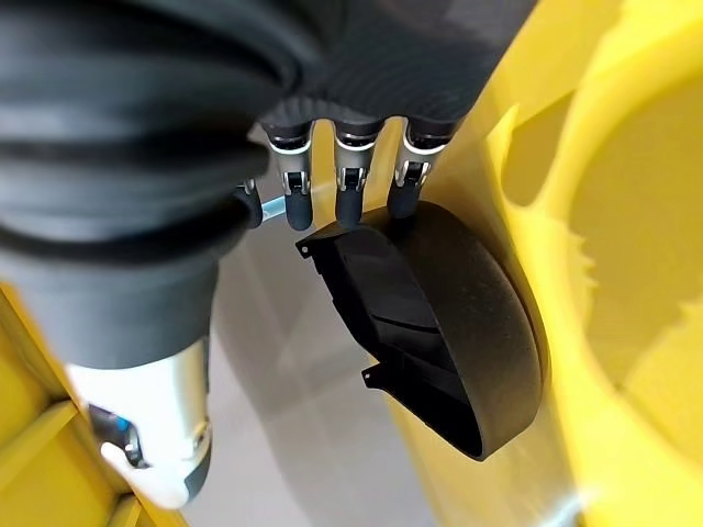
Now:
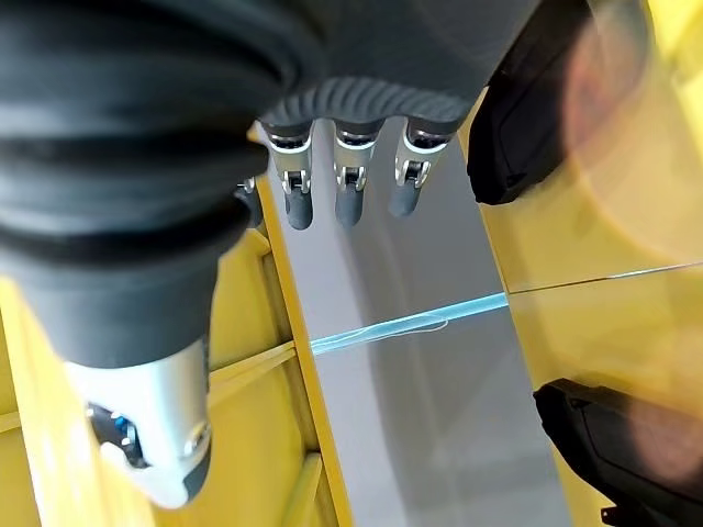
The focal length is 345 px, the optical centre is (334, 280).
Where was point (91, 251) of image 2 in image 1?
on the gripper
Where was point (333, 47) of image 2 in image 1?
on the gripper
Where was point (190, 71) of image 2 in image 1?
on the gripper
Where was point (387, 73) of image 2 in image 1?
on the gripper
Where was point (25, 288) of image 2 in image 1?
on the gripper
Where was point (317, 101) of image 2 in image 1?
on the gripper
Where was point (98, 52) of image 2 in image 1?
on the gripper
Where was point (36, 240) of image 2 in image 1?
on the gripper
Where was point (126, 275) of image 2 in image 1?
on the gripper
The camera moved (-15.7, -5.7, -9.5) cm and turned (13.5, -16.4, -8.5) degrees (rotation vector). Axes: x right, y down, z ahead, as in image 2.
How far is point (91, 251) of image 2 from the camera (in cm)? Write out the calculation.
Same point in image 1: it moves with the camera, so can't triangulate
Depth by eye ~ 5.3 cm
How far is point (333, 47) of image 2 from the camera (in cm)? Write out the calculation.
Same point in image 1: it moves with the camera, so can't triangulate
Depth by eye ~ 6.2 cm
